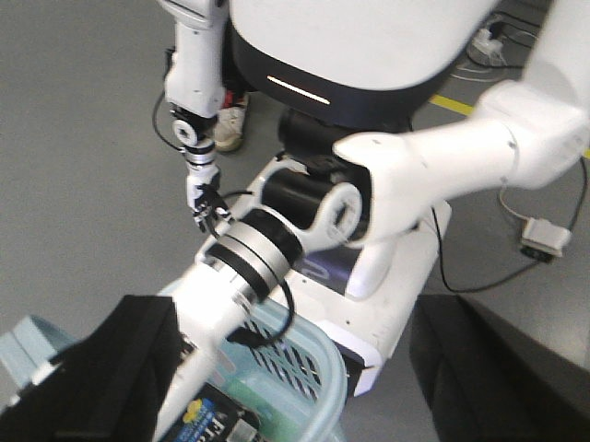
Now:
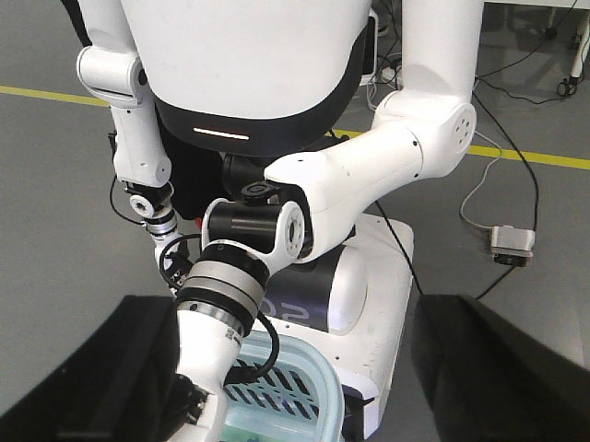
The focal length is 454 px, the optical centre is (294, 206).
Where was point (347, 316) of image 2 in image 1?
[366, 285]
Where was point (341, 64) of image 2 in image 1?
[458, 45]
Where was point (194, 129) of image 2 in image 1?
[269, 77]
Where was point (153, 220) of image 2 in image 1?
[193, 149]
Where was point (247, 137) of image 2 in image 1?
[328, 102]
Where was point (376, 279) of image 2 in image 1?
[404, 253]
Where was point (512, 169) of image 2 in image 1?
hidden
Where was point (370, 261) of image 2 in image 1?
[401, 234]
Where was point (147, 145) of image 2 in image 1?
[206, 72]
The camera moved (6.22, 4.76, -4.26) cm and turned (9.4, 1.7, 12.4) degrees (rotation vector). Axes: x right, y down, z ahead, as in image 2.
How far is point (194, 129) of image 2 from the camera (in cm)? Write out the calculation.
Match in image 1: (269, 77)
Lens distortion: small
Corrected for the turn = (269, 77) rotated by (-9.4, -1.7, -12.4) degrees = (238, 163)
Shift in x = 238 - 194 = 44 px
Pixels from centre = 238 - 294 = -56 px
Depth = (focal length * move right - pixels from centre * move ahead) / shift = (454 * 6.22 - (-56) * (-4.26)) / 44 = (2823.88 - 238.56) / 44 = 2585.32 / 44 = 58.8 cm
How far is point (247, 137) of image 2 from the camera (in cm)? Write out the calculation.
Match in image 1: (328, 102)
Lens distortion: small
Corrected for the turn = (328, 102) rotated by (-9.4, -1.7, -12.4) degrees = (299, 174)
Shift in x = 299 - 247 = 52 px
Pixels from centre = 299 - 294 = 5 px
Depth = (focal length * move right - pixels from centre * move ahead) / shift = (454 * 6.22 - 5 * (-4.26)) / 52 = (2823.88 - (-21.3)) / 52 = 2845.18 / 52 = 54.7 cm
